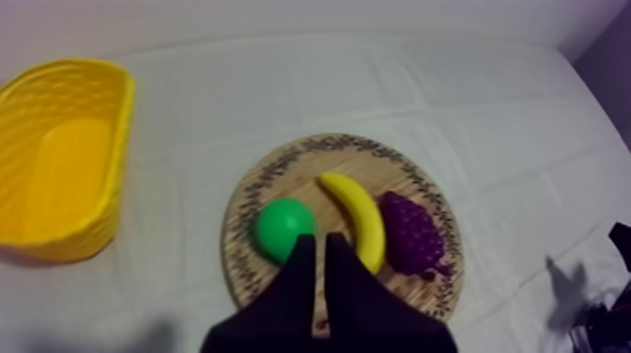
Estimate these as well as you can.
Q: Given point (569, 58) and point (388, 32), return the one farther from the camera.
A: As for point (569, 58) and point (388, 32), the farther away is point (569, 58).
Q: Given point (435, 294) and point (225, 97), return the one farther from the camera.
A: As for point (435, 294) and point (225, 97), the farther away is point (225, 97).
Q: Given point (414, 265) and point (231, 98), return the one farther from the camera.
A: As for point (414, 265) and point (231, 98), the farther away is point (231, 98).
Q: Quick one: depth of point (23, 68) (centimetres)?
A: Along the camera's viewing axis, point (23, 68) is 45.1 centimeters out.
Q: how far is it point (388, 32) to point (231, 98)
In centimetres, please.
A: Going straight from point (388, 32) to point (231, 98) covers 38.5 centimeters.
